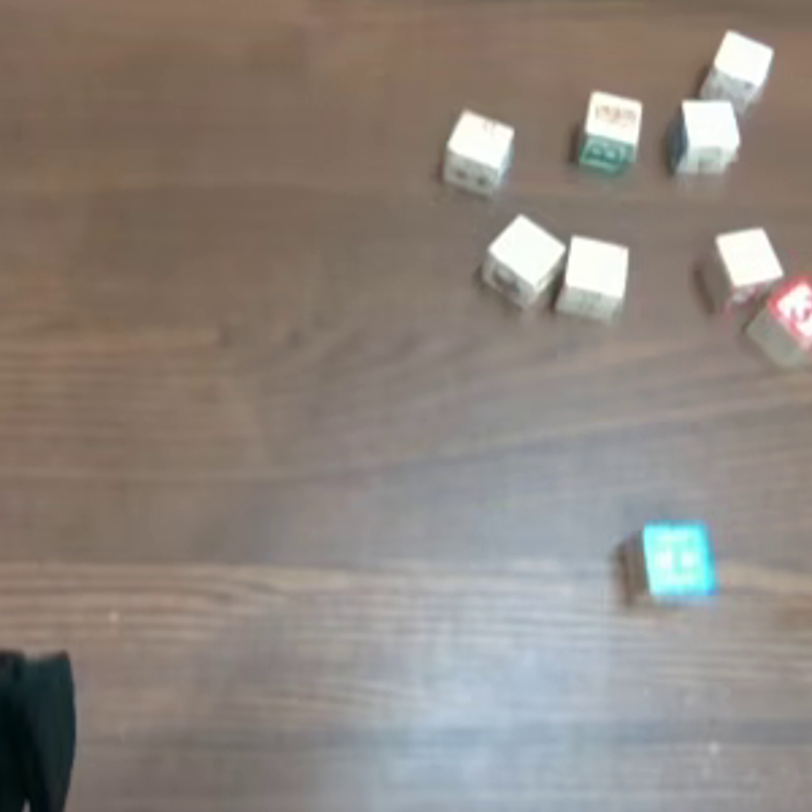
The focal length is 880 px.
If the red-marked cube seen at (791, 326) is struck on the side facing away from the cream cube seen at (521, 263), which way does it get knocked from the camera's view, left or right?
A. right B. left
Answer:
B
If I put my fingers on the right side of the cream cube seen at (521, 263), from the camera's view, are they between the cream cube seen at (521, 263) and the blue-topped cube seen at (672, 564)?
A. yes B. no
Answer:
A
